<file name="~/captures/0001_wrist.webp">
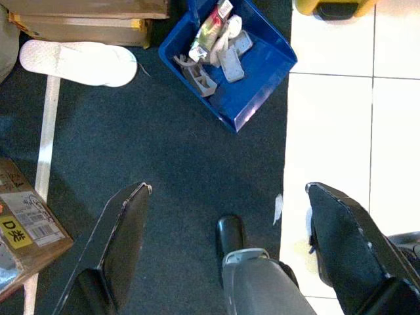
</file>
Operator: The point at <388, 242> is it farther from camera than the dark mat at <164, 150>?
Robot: nope
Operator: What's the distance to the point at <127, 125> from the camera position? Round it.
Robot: 0.71 m
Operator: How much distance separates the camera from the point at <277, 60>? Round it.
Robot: 0.71 m
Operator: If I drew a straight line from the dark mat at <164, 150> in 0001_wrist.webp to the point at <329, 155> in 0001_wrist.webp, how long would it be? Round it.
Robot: 0.44 m
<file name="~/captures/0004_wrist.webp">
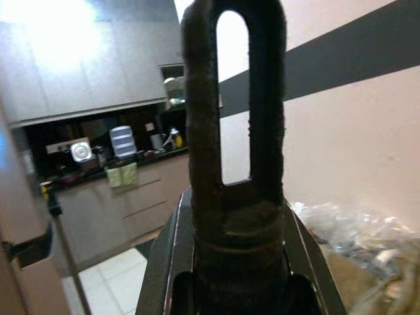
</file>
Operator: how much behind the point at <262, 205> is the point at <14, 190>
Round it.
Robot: 0.44 m
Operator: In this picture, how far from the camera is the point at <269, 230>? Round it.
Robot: 0.06 m
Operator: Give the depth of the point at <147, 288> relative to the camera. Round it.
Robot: 0.06 m
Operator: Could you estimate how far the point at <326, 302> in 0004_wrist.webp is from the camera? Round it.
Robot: 0.06 m
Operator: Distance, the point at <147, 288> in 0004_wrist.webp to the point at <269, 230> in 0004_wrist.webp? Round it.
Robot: 0.03 m
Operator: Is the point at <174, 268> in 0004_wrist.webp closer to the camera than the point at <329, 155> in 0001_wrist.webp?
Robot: yep
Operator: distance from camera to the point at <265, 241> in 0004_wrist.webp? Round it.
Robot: 0.06 m
